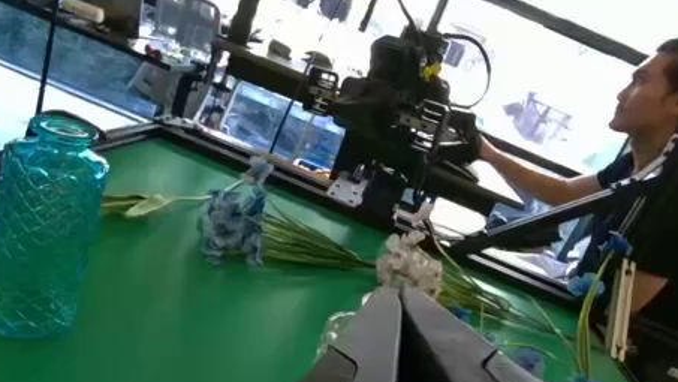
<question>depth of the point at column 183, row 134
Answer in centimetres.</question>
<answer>approx. 81.3 centimetres</answer>
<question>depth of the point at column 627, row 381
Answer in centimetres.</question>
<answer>approx. 61.1 centimetres</answer>
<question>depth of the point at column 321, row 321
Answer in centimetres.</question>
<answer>approx. 46.8 centimetres</answer>
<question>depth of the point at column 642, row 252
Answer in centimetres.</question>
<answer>approx. 72.6 centimetres</answer>
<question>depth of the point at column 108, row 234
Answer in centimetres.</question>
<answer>approx. 46.6 centimetres</answer>
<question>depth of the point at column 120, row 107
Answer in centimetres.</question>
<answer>approx. 324.2 centimetres</answer>
